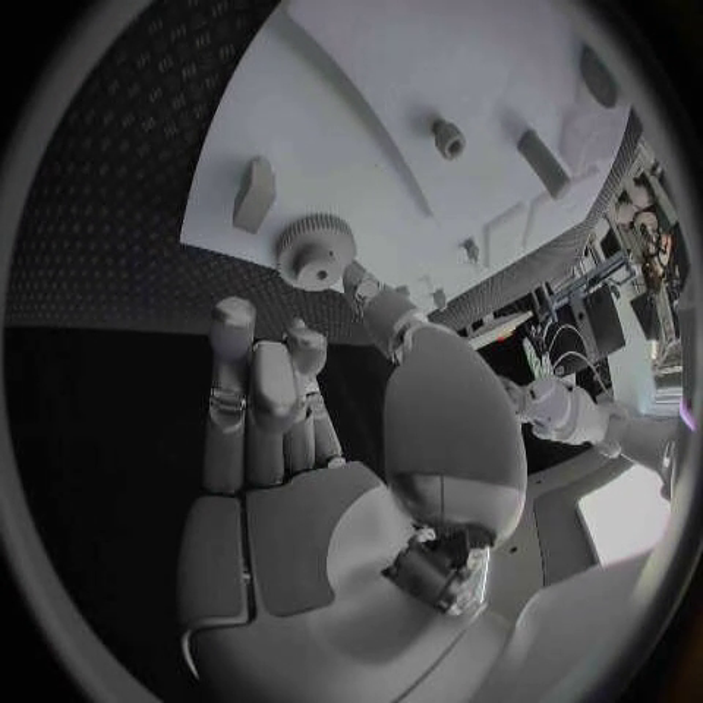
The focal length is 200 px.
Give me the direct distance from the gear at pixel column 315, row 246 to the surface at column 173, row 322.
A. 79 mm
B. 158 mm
B.
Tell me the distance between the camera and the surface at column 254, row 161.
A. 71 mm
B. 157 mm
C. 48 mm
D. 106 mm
A.
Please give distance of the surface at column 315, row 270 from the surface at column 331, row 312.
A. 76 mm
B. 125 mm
B.
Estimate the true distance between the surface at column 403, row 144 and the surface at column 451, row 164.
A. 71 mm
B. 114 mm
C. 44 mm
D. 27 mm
C.
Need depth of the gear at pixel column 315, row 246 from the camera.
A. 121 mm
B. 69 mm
A.
